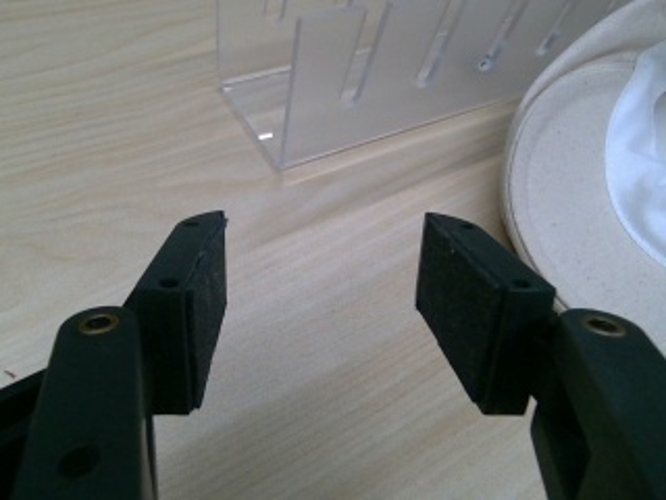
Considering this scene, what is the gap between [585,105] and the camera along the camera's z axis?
0.208 m

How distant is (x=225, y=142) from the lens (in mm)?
198

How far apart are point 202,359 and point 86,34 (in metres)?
0.223

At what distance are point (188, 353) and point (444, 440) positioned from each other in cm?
9.9

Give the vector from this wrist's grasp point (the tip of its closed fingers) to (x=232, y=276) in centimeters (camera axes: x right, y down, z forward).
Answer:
(-3.7, 0.7, 4.9)

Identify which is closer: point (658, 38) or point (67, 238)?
point (67, 238)

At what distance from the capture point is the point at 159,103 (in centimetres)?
20.5

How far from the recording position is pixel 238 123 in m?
0.207

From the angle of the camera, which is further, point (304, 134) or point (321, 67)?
point (304, 134)

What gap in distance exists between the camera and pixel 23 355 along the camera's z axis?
0.429 feet

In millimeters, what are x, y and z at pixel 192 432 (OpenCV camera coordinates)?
(-41, 53, 129)

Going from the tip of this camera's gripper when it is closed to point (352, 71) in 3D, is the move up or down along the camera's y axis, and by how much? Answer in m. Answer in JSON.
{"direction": "up", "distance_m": 0.069}

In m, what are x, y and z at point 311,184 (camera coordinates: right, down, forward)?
(-0.010, -0.028, 0.194)

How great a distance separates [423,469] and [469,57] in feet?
0.546

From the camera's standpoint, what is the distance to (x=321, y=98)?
171mm

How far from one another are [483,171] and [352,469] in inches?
5.79

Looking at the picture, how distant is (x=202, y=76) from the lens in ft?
0.730

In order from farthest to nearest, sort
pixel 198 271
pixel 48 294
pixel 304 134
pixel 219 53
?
pixel 219 53
pixel 304 134
pixel 48 294
pixel 198 271

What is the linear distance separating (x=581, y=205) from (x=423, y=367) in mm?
98

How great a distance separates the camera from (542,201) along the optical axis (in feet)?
0.611

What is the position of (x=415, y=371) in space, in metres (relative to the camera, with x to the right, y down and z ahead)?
(0.027, 0.041, 0.154)

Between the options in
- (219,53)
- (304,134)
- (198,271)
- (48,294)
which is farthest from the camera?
(219,53)

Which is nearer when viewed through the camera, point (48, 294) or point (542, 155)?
point (48, 294)

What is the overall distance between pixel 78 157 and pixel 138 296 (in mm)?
138

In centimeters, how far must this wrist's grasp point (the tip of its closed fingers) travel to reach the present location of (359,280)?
6.0

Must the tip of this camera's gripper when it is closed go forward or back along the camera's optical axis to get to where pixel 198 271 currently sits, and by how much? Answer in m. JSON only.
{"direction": "back", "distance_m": 0.031}

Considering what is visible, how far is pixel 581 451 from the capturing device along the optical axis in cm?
6.9
